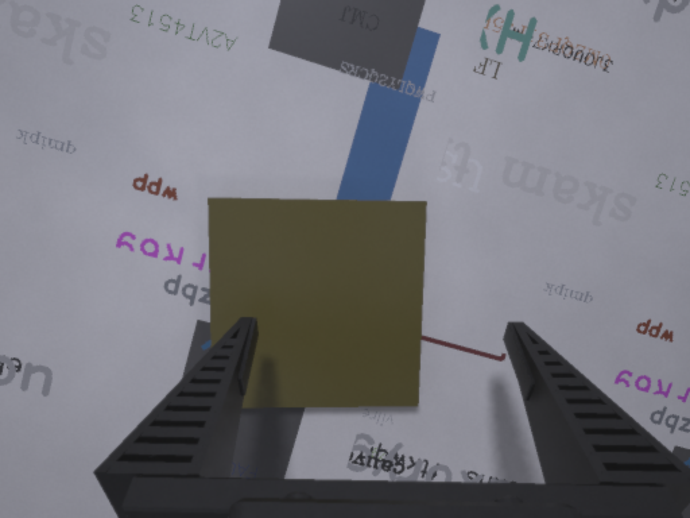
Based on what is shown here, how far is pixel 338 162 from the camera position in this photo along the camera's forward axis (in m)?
0.143

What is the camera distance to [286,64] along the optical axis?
0.453 ft

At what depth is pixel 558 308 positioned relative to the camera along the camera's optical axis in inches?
6.01

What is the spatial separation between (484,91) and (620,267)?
7.2 cm

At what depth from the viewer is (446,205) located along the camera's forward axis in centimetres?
14.6

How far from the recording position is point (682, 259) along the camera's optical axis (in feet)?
0.501

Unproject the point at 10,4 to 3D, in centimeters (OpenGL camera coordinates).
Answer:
(-9.3, 7.1, -13.2)

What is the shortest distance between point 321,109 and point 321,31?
2.2 cm

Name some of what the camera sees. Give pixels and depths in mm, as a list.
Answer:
- tile [322, 297]: 144 mm

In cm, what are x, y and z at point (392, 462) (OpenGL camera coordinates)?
(1.6, -6.7, -15.7)

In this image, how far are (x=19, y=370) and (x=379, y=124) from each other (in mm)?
134

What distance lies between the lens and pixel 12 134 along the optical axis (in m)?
0.137

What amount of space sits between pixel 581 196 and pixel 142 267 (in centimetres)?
13.8

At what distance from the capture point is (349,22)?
0.137m

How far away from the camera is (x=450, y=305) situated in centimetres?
15.1
